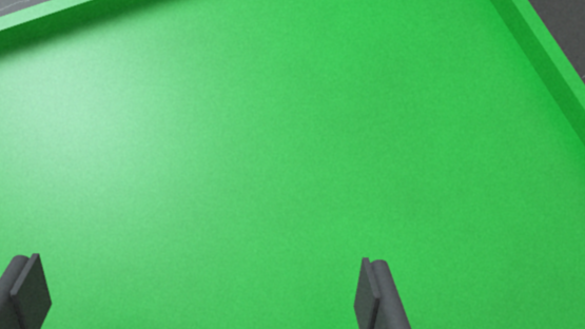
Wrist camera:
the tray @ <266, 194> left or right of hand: right
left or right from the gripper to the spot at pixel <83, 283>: left
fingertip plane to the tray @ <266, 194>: 5 cm
